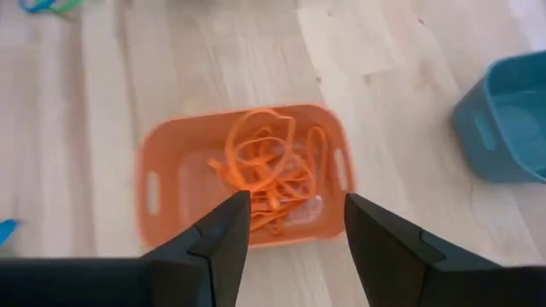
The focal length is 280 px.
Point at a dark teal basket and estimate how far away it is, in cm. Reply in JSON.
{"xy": [516, 99], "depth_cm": 27.1}
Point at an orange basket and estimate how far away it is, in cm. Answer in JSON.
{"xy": [182, 188], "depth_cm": 25.0}
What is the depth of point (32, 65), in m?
0.292
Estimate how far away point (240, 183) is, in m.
0.227
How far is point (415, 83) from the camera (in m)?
0.283
